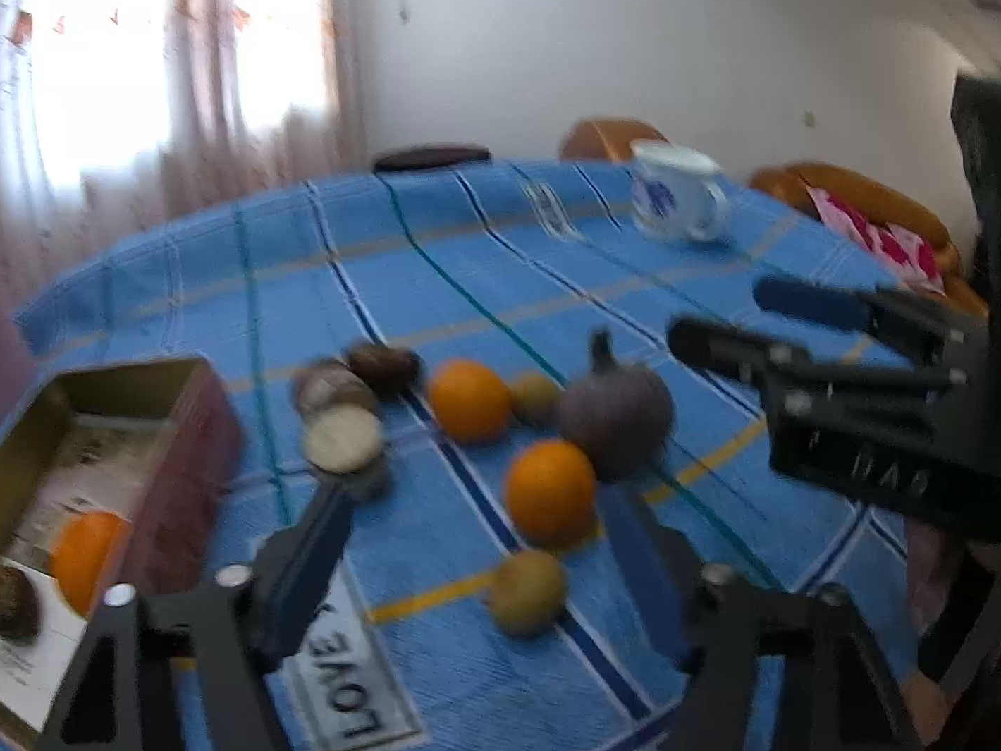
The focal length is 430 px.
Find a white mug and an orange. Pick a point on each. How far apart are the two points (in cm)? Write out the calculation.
White mug: at (679, 198), depth ~ 38.8 cm
Orange: at (471, 401), depth ~ 18.7 cm
Difference across the image ~ 29.0 cm
Depth difference = 38.8 - 18.7 = 20.1 cm
Distance = sqrt(difference across the image**2 + depth difference**2) = sqrt(29.0**2 + 20.1**2) = 35.3 cm
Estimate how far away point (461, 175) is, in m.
0.421
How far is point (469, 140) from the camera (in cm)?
224.7
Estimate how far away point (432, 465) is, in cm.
18.7
